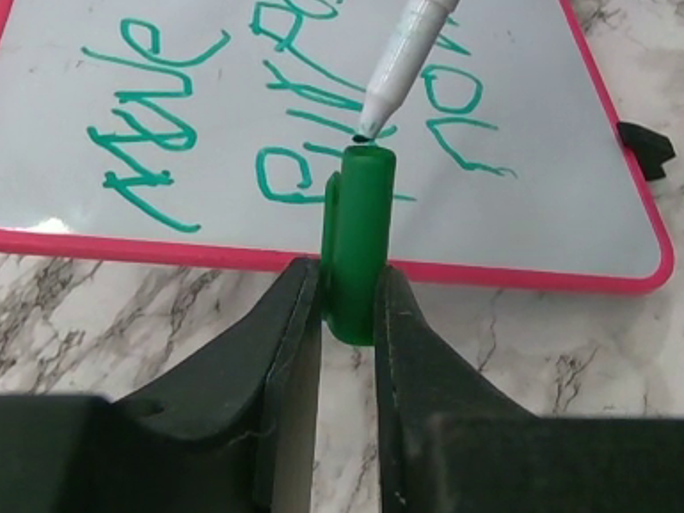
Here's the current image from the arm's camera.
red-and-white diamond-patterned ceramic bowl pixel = not in frame
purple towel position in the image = no purple towel in this image
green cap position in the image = [359, 228]
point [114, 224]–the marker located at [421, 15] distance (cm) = 13.8
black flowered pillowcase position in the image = not visible
